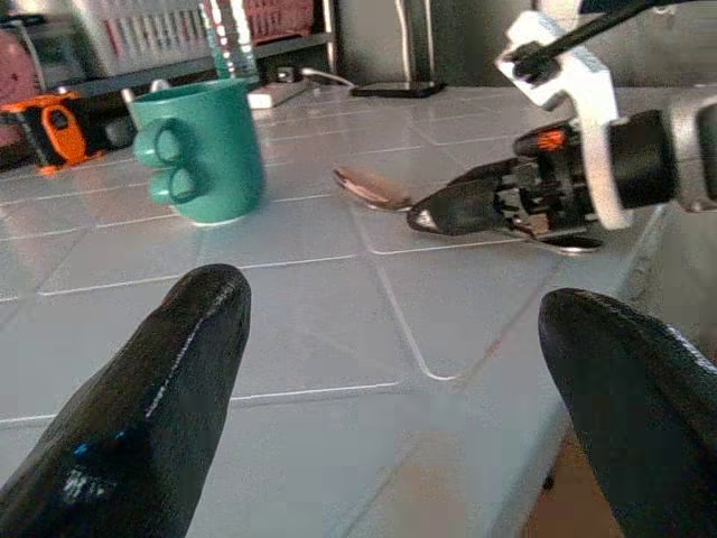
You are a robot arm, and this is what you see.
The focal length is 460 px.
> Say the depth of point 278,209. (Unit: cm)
35.4 centimeters
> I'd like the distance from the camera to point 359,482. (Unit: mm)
145 millimeters
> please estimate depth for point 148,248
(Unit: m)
0.322 meters
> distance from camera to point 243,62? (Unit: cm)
79.8 centimeters
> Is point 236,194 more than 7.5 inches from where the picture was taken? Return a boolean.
True
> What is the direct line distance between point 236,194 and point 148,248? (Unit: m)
0.073 meters
